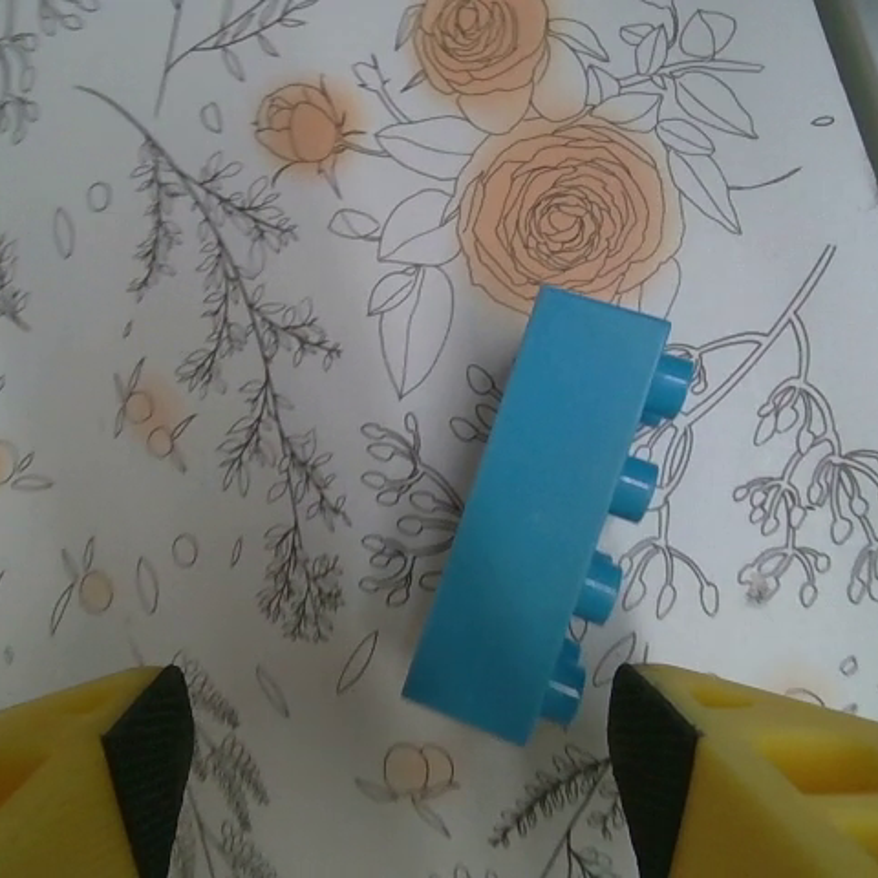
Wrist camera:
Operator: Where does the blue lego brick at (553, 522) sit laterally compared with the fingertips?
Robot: 22 mm right
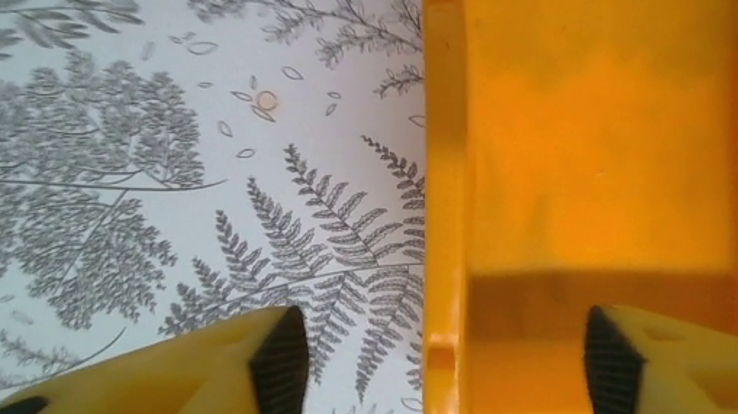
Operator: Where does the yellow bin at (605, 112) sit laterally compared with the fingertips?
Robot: 60 mm right
